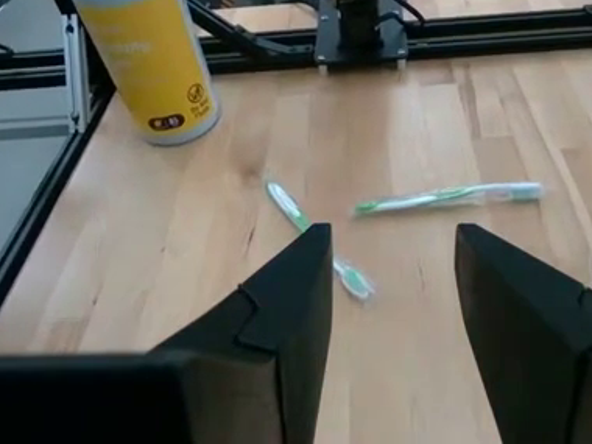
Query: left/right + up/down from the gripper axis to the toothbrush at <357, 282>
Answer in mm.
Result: left 7 millimeters, down 206 millimeters
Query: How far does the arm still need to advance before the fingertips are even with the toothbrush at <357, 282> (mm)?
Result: 290 millimeters
